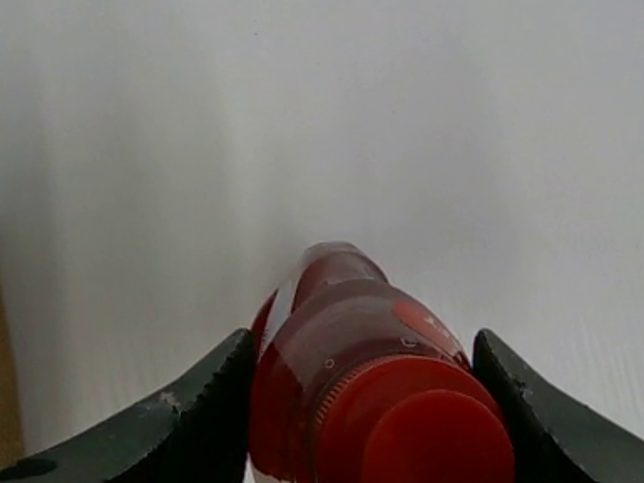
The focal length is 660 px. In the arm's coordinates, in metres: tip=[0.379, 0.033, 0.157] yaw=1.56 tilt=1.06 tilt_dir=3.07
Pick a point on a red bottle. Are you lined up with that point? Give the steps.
Red bottle: at (383, 458)
Where the gripper would land, going straight down: (364, 343)
Gap right in the picture ~ -0.003 m
Gap up in the picture ~ -0.019 m
Picture right, in the arm's axes = (cos(yaw), sin(yaw)) = (cos(1.56), sin(1.56)) = (0.011, 1.000)
Picture up, in the arm's axes = (-sin(yaw), cos(yaw)) = (-1.000, 0.011)
Move = gap right * picture right + gap up * picture up = -0.003 * (0.011, 1.000) + (-0.019) * (-1.000, 0.011) = (0.019, -0.003) m
Goal = tip + move = (0.379, 0.033) + (0.019, -0.003) = (0.398, 0.030) m
Length of the move = sqrt(0.019**2 + (-0.003)**2) = 0.019 m
Lined up (within 0.02 m)? 0.019 < 0.02, so yes
